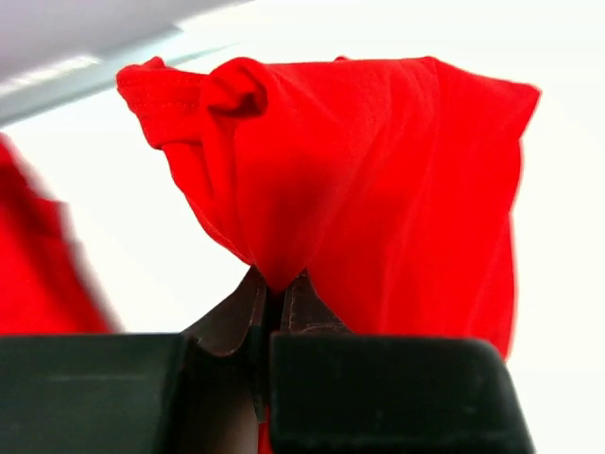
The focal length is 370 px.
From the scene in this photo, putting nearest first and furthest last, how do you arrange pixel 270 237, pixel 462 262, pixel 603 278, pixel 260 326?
pixel 260 326, pixel 270 237, pixel 462 262, pixel 603 278

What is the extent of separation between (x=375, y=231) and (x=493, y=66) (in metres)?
0.182

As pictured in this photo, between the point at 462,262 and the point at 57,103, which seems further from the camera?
the point at 57,103

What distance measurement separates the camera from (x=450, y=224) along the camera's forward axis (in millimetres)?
219

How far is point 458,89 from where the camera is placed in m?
0.220

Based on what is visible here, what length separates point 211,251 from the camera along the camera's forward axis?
0.289 metres

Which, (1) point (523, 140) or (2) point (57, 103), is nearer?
(1) point (523, 140)

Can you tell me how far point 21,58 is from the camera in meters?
0.286

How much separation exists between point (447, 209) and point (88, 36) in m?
0.289

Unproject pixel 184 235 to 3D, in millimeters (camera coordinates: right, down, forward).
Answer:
(-87, 3, 291)

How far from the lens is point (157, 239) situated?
0.293 metres

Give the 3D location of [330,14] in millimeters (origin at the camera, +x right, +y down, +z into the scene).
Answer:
(26, -158, 269)

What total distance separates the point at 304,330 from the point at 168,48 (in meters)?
0.285

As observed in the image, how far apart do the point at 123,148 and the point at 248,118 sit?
0.201 m

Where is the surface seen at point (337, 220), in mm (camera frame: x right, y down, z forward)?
(17, -4, 150)

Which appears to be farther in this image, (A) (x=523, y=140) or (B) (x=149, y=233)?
(B) (x=149, y=233)

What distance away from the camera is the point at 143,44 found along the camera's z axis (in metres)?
0.295

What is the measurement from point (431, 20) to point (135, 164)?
0.804 feet

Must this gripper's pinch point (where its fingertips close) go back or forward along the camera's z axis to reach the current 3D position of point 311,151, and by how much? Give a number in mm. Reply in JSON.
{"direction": "back", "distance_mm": 20}

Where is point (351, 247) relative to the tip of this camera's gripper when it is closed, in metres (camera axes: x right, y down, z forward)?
(0.029, -0.010, 0.008)

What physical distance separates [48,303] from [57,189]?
0.337 ft

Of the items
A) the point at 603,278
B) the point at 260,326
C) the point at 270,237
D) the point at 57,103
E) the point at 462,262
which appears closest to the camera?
the point at 260,326

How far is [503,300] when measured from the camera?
0.817 feet

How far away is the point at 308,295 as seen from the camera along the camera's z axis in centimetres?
10.6

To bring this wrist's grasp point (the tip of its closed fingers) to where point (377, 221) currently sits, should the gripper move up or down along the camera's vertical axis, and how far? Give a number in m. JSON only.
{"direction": "up", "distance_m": 0.021}

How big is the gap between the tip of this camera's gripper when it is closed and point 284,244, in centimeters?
2.5

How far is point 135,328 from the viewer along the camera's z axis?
0.300 meters
